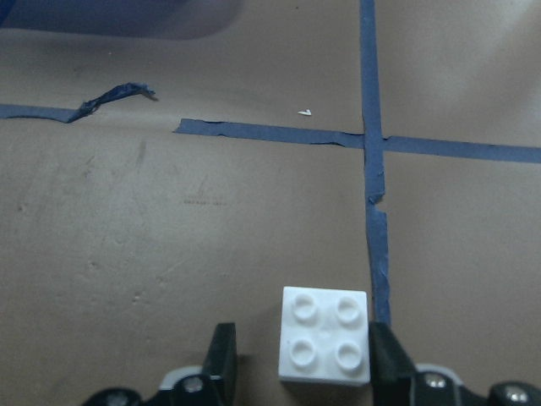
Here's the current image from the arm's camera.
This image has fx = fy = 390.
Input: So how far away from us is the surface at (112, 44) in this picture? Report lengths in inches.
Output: 9.5 inches
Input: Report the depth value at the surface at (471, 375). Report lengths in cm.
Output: 15.5 centimetres
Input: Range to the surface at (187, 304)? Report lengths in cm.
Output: 16.7 centimetres
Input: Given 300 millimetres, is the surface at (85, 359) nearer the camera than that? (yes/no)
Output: Yes
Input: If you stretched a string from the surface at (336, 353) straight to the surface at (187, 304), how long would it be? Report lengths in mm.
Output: 67 millimetres
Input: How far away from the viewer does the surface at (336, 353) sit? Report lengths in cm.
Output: 13.6 centimetres
